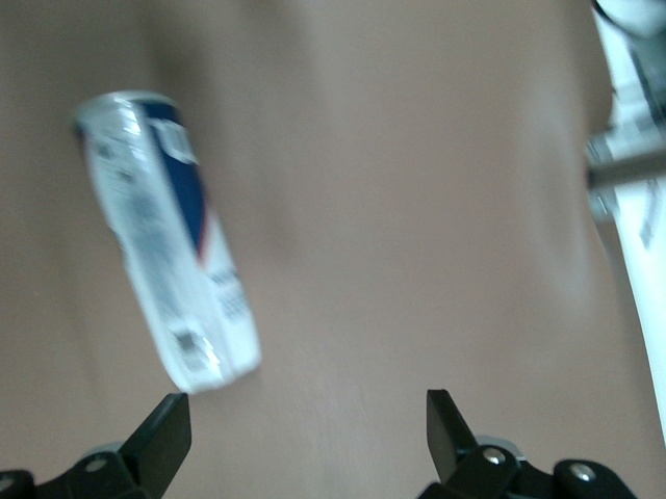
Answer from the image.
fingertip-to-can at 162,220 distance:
7.2 inches
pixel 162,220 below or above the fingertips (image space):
above
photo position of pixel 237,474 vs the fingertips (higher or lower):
lower
